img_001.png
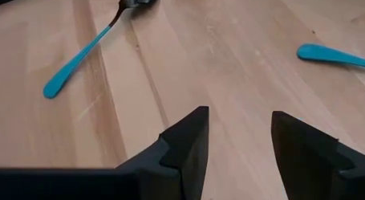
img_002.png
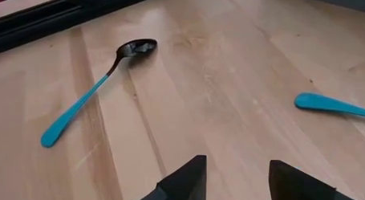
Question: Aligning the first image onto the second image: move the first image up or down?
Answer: down

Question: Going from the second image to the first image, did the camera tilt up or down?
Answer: down

